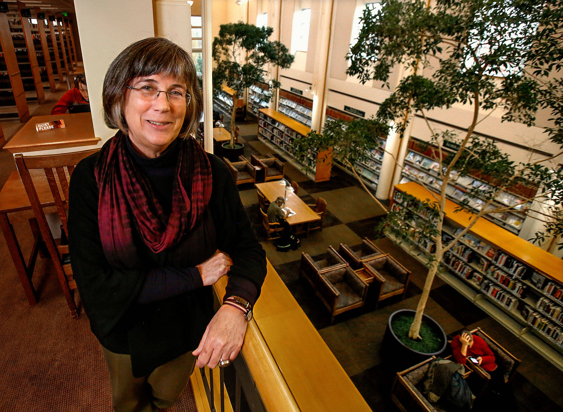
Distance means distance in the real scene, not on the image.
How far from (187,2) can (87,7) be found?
94cm

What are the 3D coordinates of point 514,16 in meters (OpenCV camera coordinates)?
(2.15, -1.76, 3.06)

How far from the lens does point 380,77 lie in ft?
13.3

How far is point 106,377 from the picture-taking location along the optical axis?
2412 millimetres

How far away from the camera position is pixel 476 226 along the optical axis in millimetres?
6102

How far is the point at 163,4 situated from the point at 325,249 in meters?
5.44

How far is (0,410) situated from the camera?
2176 mm

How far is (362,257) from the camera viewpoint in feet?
20.4

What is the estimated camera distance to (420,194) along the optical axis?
6.95m

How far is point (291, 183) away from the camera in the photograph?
946cm

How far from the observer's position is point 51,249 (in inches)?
104

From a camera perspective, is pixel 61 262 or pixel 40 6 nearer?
pixel 61 262

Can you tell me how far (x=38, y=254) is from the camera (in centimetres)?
403

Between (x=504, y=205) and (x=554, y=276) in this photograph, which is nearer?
(x=554, y=276)

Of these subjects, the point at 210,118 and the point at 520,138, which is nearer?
the point at 210,118

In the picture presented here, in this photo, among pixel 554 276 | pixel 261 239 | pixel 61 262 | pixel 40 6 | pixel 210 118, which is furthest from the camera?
pixel 40 6

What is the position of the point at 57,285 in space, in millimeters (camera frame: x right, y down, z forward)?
(-2314, 819, 3414)

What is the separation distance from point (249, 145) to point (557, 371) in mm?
11152

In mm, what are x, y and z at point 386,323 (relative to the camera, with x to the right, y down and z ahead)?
(1741, 1947, 5504)

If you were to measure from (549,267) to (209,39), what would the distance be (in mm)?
5785

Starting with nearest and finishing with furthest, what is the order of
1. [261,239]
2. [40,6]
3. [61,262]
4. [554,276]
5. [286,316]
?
[286,316], [61,262], [554,276], [261,239], [40,6]

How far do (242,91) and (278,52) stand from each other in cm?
180

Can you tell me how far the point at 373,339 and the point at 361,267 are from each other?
1306mm
